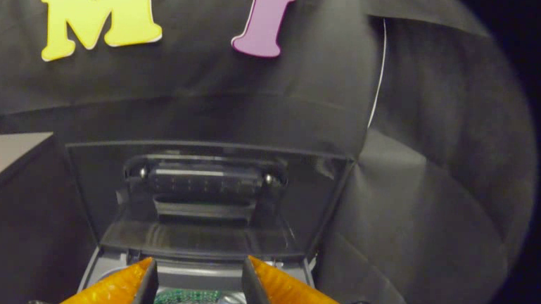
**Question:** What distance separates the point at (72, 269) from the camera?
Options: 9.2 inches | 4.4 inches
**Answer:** 9.2 inches

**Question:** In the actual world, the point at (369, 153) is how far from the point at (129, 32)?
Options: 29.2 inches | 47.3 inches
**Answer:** 29.2 inches

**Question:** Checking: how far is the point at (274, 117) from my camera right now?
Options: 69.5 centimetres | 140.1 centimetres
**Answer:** 69.5 centimetres

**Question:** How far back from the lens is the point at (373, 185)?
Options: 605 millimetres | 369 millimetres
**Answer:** 605 millimetres

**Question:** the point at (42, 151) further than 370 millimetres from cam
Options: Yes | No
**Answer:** No

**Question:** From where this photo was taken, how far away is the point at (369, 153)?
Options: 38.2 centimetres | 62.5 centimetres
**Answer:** 62.5 centimetres

